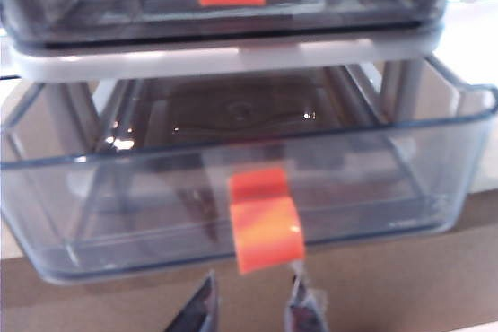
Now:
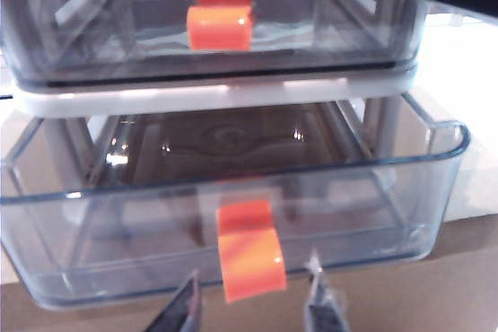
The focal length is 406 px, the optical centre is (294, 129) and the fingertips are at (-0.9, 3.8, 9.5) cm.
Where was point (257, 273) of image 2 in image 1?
[273, 243]
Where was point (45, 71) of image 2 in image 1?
[44, 33]
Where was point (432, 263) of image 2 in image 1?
[452, 236]
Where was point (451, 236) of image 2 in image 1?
[473, 208]
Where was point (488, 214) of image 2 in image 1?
out of view
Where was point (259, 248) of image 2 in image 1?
[275, 217]
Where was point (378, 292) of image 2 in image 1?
[394, 266]
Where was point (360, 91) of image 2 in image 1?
[380, 53]
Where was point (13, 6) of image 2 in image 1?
out of view
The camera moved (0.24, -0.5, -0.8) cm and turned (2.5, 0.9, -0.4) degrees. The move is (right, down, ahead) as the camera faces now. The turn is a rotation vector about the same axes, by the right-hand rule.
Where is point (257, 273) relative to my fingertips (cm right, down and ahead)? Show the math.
Same point in image 1: (273, 243)
Lens distortion: small, but there's too little parallax to triangulate reliably
Estimated depth ≈ 10.4 cm
Right of the camera = (x − centre x) × depth / focal length = (257 − 294) × 10.4 / 406 = -0.9 cm
Down from the camera = (y − centre y) × depth / focal length = (273 − 129) × 10.4 / 406 = 3.7 cm
Offset = (right, down, depth) − fingertips = (-0.9, 3.7, 10.4) − (-0.9, 3.8, 9.5) = (0.0, -0.1, 0.9) cm
Between the fingers? maybe
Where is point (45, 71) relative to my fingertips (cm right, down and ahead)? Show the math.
Same point in image 1: (44, 33)
Lens distortion: small
With the camera's turn undone = (44, 33) rotated by (-2.5, -0.9, 0.4) degrees = (38, 49)
Parallax in y = 49 − 71 = -22 px
Pixels from centre = 49 − 129 = -80 px
Depth = (focal length × move down − pixels from centre × move ahead) / parallax = (406 × (-0.5) − (-80) × (-0.8)) / (-22) = (-203 − 64) / (-22) = -267 / (-22) = 12.1 cm
Right of the camera = (x − centre x) × depth / focal length = (45 − 294) × 12.1 / 406 = -7.4 cm
Down from the camera = (y − centre y) × depth / focal length = (71 − 129) × 12.1 / 406 = -1.7 cm
Offset = (right, down, depth) − fingertips = (-7.4, -1.7, 12.1) − (-0.9, 3.8, 9.5) = (-6.5, -5.5, 2.6) cm
Between the fingers? no
